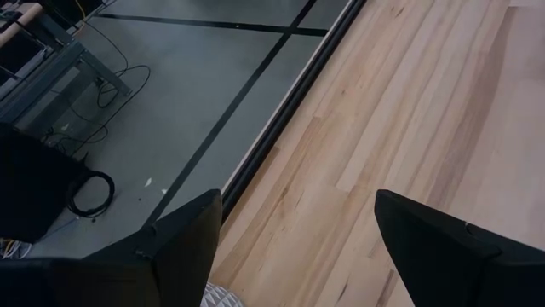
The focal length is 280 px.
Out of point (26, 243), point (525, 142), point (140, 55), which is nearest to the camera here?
point (525, 142)

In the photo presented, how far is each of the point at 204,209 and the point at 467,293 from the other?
0.237 feet

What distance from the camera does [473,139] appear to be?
1.201ft

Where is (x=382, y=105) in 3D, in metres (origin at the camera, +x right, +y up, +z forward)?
(0.176, 0.082, 0.447)

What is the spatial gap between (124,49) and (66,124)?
1.021 meters

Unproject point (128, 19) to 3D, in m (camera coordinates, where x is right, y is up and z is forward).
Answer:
(-1.863, 1.741, 3.480)

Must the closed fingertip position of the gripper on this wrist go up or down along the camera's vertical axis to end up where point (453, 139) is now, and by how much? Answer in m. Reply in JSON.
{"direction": "up", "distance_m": 0.042}

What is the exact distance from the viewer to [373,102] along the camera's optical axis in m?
0.455

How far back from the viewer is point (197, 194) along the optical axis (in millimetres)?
1605

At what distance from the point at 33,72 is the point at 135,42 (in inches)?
47.85

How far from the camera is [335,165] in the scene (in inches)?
16.58

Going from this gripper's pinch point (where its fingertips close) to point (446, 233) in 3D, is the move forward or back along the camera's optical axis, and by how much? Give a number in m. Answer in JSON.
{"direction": "back", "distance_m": 0.040}

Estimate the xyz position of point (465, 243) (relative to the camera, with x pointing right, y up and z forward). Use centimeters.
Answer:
(4.5, -2.0, 6.4)

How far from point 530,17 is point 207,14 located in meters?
2.826

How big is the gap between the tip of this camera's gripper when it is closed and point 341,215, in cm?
28.9

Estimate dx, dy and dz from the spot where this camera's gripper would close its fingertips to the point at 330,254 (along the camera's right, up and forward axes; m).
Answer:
(0.063, -0.109, 0.248)

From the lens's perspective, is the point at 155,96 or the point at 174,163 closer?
the point at 174,163

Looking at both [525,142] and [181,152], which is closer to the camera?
[525,142]

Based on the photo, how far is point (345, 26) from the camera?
56.9 centimetres

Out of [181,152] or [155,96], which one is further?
[155,96]

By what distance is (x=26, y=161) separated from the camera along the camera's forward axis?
1743 mm

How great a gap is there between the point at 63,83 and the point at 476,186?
3.172 m

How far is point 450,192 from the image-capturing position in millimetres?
343

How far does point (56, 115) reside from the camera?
2388 millimetres

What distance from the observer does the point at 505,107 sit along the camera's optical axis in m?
0.373

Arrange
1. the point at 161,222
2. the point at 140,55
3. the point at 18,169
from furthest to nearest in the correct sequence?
the point at 140,55
the point at 18,169
the point at 161,222

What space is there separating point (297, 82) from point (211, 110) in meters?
1.518
